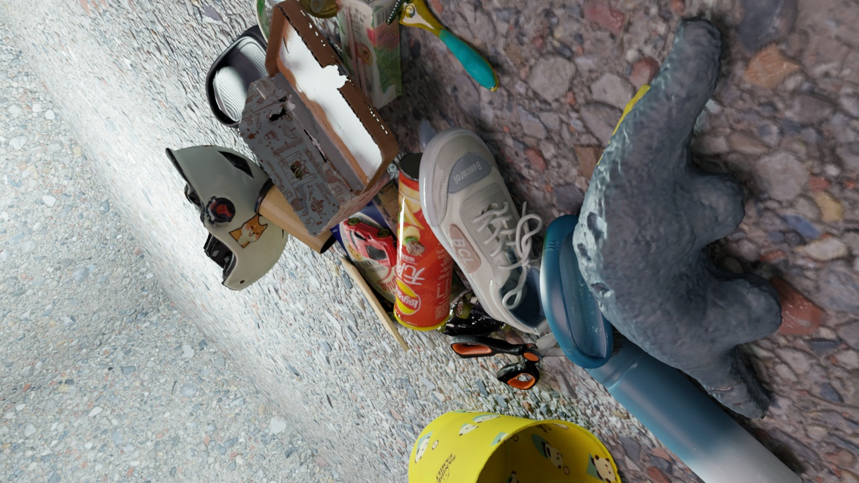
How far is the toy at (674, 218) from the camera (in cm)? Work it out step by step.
Edges: (678, 25), (765, 416)
Real size across the view ≈ 31.1 cm
Size in pixels = √((765 - 678)² + (416 - 25)²) = 401 px
Focal length ≈ 620 px
Depth = focal length × real size / size in pixels = 620 × 31.1 / 401 = 48.1 cm
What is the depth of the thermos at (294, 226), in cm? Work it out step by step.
Edges: (259, 191), (327, 249)
Real size across the view ≈ 14.4 cm
Size in pixels = √((327 - 259)² + (249 - 191)²) = 89 px
Depth = focal length × real size / size in pixels = 620 × 14.4 / 89 = 100.3 cm
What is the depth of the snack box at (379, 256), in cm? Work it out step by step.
Edges: (381, 189), (452, 298)
Real size across the view ≈ 18.6 cm
Size in pixels = √((452 - 381)² + (298 - 189)²) = 130 px
Depth = focal length × real size / size in pixels = 620 × 18.6 / 130 = 88.7 cm
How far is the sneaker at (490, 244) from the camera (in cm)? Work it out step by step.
Edges: (427, 142), (546, 325)
Real size across the view ≈ 22.0 cm
Size in pixels = √((546 - 427)² + (325 - 142)²) = 218 px
Depth = focal length × real size / size in pixels = 620 × 22.0 / 218 = 62.6 cm
